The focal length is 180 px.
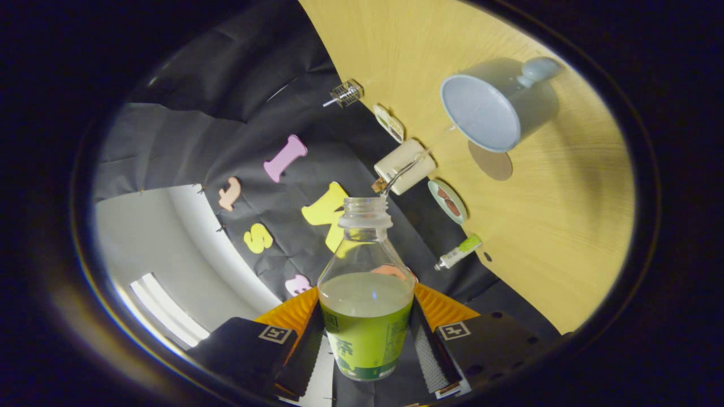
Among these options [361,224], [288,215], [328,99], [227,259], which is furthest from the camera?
[227,259]

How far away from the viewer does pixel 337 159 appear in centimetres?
85.1

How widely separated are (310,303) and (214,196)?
5.011 feet

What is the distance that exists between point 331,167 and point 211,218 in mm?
1300

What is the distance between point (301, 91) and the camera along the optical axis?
29.95 inches

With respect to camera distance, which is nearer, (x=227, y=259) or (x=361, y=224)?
(x=361, y=224)

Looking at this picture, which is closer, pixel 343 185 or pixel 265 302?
pixel 343 185

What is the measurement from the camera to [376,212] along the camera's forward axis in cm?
10.8

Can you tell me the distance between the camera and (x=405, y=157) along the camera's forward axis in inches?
19.29

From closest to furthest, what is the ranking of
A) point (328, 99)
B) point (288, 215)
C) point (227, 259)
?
point (328, 99) → point (288, 215) → point (227, 259)

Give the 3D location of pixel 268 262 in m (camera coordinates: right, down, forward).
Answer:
(-0.678, 0.434, 1.074)

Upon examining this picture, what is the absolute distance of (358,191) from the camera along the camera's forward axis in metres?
0.88

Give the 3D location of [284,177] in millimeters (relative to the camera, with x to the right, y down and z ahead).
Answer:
(-457, -186, 921)

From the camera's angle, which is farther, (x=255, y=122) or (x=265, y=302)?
(x=265, y=302)

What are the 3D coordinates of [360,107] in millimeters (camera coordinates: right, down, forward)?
(-32, -559, 761)

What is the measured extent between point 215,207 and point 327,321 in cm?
153.0

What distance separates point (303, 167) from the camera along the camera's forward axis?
34.95 inches

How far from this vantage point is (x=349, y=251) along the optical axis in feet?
0.34

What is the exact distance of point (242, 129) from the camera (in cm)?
85.0

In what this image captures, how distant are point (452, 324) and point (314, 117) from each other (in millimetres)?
1003

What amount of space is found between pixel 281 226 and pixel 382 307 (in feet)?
3.44

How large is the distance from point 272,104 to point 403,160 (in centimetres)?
90.2

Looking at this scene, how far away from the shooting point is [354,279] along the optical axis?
94 mm
